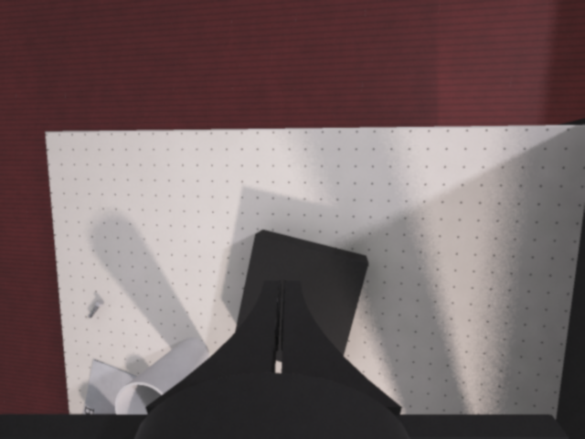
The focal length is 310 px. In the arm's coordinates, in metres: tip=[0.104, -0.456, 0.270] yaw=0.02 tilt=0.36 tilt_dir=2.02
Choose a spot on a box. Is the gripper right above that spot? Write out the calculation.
Box: pixel (318, 276)
Going straight down, the gripper lands at: (322, 216)
Offset right in the picture ≈ -0.001 m
Offset up in the picture ≈ -0.067 m
Picture right, in the arm's axes = (cos(yaw), sin(yaw)) = (cos(0.02), sin(0.02)) = (1.000, 0.020)
Picture up, in the arm's axes = (-sin(yaw), cos(yaw)) = (-0.020, 1.000)
Move = offset right * picture right + offset up * picture up = -0.001 * (1.000, 0.020) + (-0.067) * (-0.020, 1.000) = (0.000, -0.067) m
New position = tip + move = (0.104, -0.456) + (0.000, -0.067) = (0.104, -0.523) m
Distance to move = sqrt(0.000^2 + (-0.067)^2) = 0.067 m
Lined up (within 0.02 m)? 0.067 >= 0.02, so no
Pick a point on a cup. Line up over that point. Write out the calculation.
Cup: pixel (161, 377)
Going straight down, the gripper lands at: (322, 216)
Offset right in the picture ≈ -0.170 m
Offset up in the picture ≈ -0.170 m
Picture right, in the arm's axes = (cos(yaw), sin(yaw)) = (cos(0.02), sin(0.02)) = (1.000, 0.020)
Picture up, in the arm's axes = (-sin(yaw), cos(yaw)) = (-0.020, 1.000)
Move = offset right * picture right + offset up * picture up = -0.170 * (1.000, 0.020) + (-0.170) * (-0.020, 1.000) = (-0.167, -0.173) m
New position = tip + move = (0.104, -0.456) + (-0.167, -0.173) = (-0.063, -0.629) m
Distance to move = sqrt((-0.167)^2 + (-0.173)^2) = 0.240 m
Lined up before the move (within 0.02 m)? 0.240 >= 0.02, so no
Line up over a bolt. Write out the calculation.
Bolt: pixel (96, 307)
Going straight down, the gripper lands at: (322, 216)
Offset right in the picture ≈ -0.327 m
Offset up in the picture ≈ -0.137 m
Picture right, in the arm's axes = (cos(yaw), sin(yaw)) = (cos(0.02), sin(0.02)) = (1.000, 0.020)
Picture up, in the arm's axes = (-sin(yaw), cos(yaw)) = (-0.020, 1.000)
Move = offset right * picture right + offset up * picture up = -0.327 * (1.000, 0.020) + (-0.137) * (-0.020, 1.000) = (-0.324, -0.144) m
New position = tip + move = (0.104, -0.456) + (-0.324, -0.144) = (-0.220, -0.600) m
Distance to move = sqrt((-0.324)^2 + (-0.144)^2) = 0.355 m
Lined up before the move (within 0.02 m)? 0.355 >= 0.02, so no
